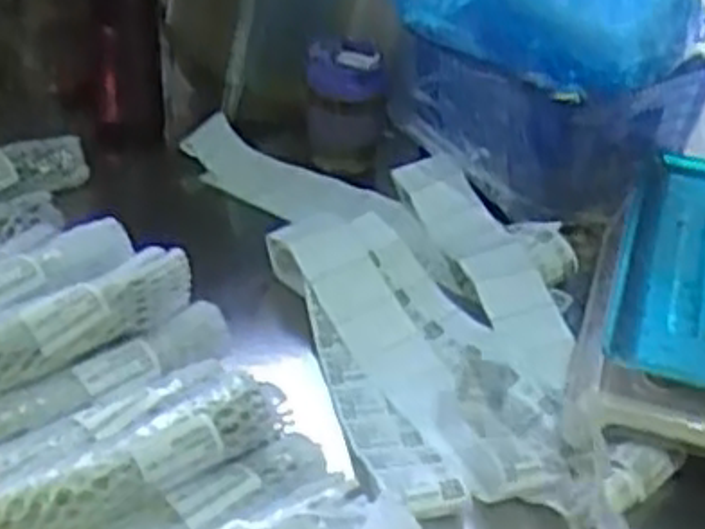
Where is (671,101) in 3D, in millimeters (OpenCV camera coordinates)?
(299, -152, 1035)

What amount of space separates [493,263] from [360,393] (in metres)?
0.187

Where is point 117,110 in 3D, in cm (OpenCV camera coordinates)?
(-22.8, -15.0, 110.2)

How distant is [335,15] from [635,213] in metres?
0.319

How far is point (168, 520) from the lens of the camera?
73.9 centimetres

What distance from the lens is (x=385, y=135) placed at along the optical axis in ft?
3.594

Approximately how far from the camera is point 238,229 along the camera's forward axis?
112.1 centimetres

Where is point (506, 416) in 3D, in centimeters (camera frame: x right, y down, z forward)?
(12.0, 11.9, 86.8)

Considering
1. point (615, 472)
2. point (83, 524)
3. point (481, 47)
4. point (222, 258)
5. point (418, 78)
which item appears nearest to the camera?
point (83, 524)

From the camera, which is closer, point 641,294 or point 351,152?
point 641,294

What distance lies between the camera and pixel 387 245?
3.203 feet

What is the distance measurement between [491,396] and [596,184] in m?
0.247

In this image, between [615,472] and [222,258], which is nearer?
[615,472]

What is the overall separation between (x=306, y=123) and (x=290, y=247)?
0.192 metres

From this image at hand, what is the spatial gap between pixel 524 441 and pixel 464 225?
263 mm

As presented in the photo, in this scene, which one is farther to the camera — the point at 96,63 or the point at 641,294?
the point at 96,63

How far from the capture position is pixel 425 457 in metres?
0.843

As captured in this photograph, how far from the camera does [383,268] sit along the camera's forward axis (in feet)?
3.177

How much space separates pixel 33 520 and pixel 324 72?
0.535 metres

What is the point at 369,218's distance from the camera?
0.990 m

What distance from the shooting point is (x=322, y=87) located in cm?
107.1

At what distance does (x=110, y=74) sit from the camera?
108.1 cm

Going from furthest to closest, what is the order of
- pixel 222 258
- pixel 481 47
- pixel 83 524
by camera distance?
pixel 222 258
pixel 481 47
pixel 83 524
